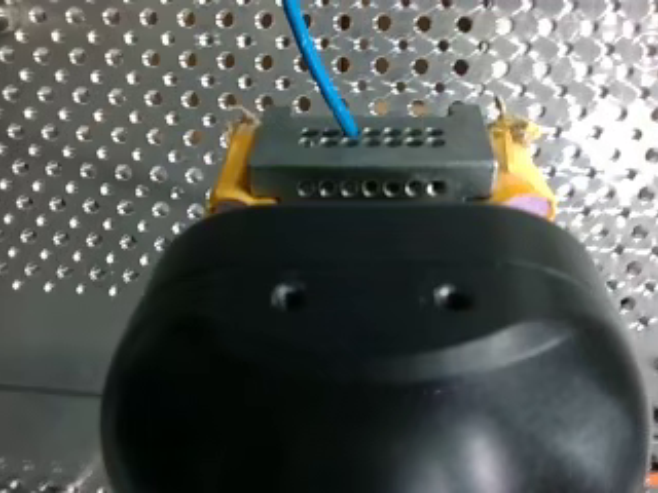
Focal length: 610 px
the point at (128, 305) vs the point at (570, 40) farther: point at (128, 305)
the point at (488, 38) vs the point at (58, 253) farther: point at (58, 253)
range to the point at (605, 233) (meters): 0.33
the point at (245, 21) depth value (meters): 0.32
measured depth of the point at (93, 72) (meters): 0.34
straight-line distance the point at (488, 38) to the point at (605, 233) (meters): 0.12
